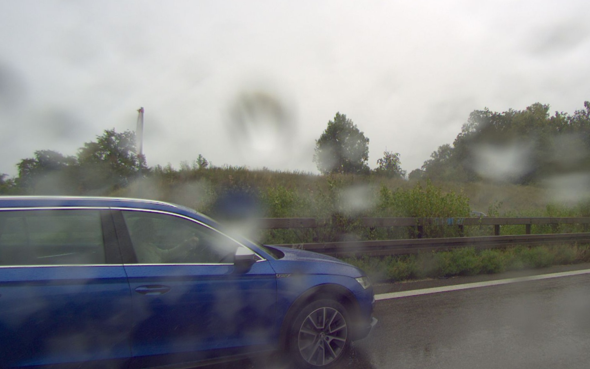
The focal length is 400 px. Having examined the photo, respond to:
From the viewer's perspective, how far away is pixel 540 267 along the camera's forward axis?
29.7 feet

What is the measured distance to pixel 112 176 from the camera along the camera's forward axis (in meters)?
65.6

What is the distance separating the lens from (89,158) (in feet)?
201

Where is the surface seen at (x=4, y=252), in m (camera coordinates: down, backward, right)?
(0.43, -2.77, -1.86)

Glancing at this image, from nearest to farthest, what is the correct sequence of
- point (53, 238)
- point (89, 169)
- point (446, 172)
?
point (53, 238)
point (446, 172)
point (89, 169)

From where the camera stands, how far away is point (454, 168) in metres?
54.7

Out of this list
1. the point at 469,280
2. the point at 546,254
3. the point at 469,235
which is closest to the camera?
the point at 469,280

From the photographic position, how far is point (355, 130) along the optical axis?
201 ft

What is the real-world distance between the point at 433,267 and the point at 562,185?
7198cm

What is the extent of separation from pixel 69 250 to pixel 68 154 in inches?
2458

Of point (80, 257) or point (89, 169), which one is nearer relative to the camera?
point (80, 257)

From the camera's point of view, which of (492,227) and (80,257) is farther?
(492,227)

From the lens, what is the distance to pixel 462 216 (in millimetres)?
9272

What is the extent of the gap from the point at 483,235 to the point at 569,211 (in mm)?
4458

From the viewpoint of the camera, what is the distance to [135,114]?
752 cm

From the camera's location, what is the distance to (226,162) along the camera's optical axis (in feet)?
132

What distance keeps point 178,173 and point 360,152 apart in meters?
31.5

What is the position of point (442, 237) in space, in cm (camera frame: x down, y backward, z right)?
(113, -860, 327)

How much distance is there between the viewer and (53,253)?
284 centimetres

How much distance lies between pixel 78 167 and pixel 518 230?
59345mm

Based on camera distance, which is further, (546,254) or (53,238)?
(546,254)

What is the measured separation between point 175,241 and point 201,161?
3855 cm

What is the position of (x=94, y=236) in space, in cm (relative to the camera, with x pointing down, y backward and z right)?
(40, -336, -158)
